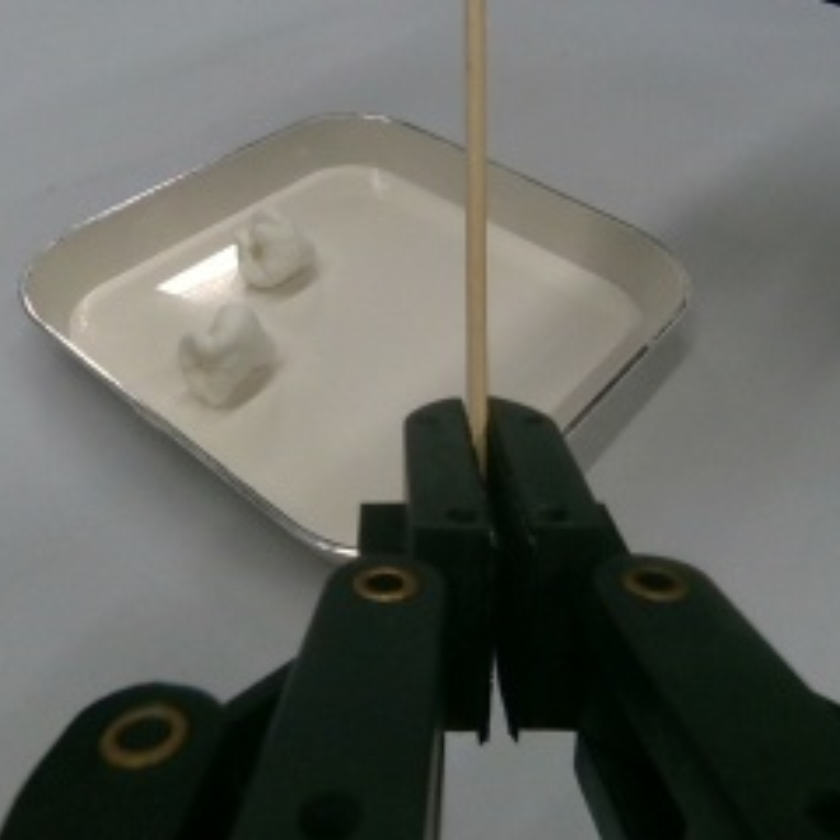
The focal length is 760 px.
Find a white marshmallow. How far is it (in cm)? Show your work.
Location: (225, 358)
Endpoints: (191, 385), (262, 328)
Span in pixels = √((262 - 191)² + (385 - 328)²) = 91 px
Actual span ≈ 2.3 cm
Depth = focal length × actual span / span in pixels = 760 × 2.3 / 91 = 19.2 cm
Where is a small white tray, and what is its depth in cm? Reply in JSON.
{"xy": [131, 281], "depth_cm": 23.4}
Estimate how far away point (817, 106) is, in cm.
34.7
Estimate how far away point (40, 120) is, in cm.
30.0
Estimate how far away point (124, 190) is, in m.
0.270
